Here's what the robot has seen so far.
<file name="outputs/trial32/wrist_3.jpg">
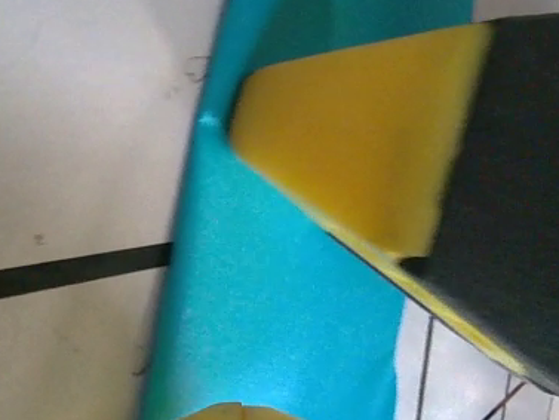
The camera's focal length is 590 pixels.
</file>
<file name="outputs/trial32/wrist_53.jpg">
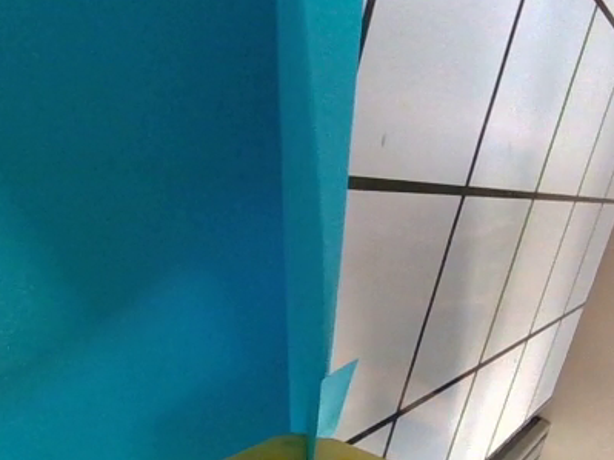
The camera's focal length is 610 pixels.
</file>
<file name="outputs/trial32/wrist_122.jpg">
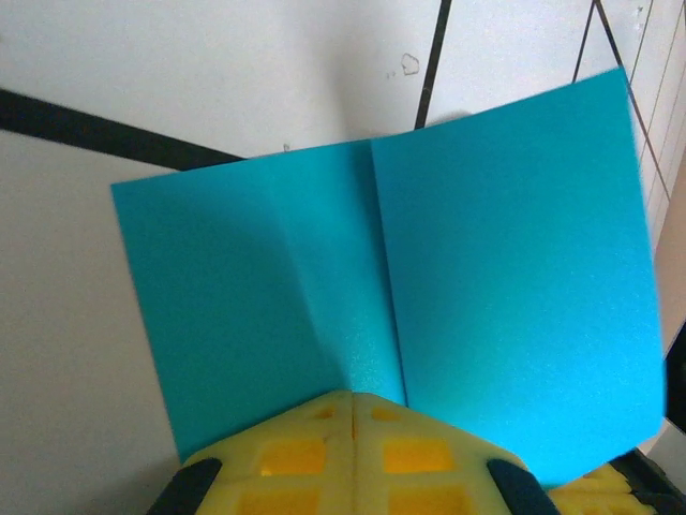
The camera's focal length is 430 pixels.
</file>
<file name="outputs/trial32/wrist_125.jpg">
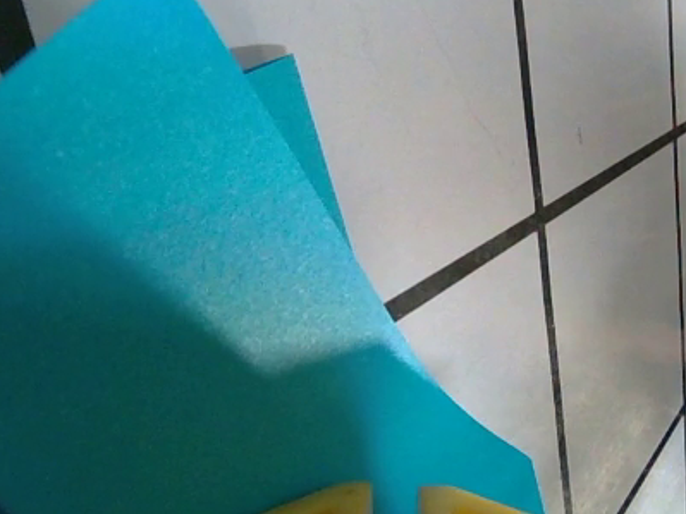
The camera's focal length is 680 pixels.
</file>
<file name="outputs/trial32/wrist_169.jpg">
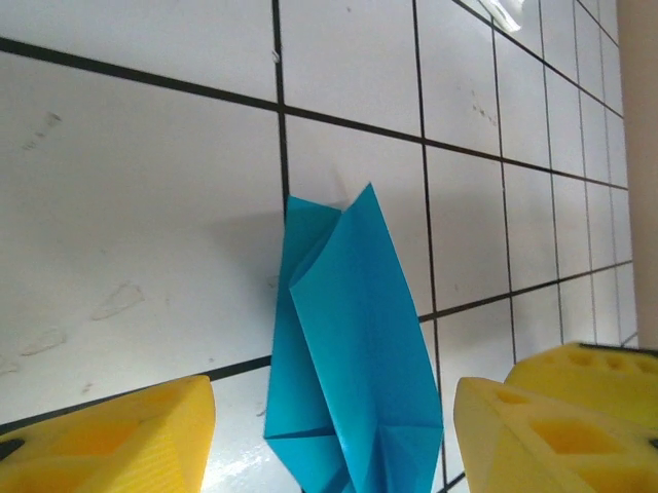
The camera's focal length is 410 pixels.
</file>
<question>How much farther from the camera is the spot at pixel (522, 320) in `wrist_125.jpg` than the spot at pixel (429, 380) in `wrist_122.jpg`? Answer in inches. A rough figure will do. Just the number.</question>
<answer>2</answer>
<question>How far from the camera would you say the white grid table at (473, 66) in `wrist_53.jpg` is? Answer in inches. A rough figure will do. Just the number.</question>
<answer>8</answer>
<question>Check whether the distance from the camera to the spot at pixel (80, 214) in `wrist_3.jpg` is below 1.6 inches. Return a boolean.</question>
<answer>false</answer>
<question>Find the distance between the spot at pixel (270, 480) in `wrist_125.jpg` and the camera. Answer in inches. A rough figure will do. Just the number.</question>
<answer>3</answer>
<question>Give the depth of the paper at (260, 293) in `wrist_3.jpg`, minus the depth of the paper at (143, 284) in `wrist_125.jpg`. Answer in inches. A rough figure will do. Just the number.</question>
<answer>2</answer>
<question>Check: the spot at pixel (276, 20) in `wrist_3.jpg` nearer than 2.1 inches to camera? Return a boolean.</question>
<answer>false</answer>
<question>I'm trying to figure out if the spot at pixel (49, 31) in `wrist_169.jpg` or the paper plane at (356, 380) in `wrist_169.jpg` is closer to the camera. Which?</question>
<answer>spot at pixel (49, 31) in `wrist_169.jpg`</answer>
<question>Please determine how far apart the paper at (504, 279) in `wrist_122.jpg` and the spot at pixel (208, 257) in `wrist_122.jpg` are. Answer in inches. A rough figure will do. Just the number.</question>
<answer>2</answer>
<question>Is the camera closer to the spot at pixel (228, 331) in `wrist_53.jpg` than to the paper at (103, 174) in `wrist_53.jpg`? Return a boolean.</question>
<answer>false</answer>
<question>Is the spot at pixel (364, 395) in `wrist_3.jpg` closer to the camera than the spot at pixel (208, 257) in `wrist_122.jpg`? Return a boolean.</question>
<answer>false</answer>
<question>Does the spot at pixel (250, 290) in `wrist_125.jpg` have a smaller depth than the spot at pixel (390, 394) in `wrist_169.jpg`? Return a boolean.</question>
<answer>true</answer>
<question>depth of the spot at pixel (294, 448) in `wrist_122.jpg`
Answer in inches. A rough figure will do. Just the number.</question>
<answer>3</answer>
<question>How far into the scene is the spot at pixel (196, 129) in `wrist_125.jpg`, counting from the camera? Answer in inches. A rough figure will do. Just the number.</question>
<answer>3</answer>
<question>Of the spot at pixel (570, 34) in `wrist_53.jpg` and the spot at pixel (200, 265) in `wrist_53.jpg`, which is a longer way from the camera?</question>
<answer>spot at pixel (570, 34) in `wrist_53.jpg`</answer>
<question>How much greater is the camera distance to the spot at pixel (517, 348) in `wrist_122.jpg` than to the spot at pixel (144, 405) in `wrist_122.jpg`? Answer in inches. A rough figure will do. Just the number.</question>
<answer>1</answer>
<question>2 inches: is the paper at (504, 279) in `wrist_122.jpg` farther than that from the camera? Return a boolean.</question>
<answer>true</answer>
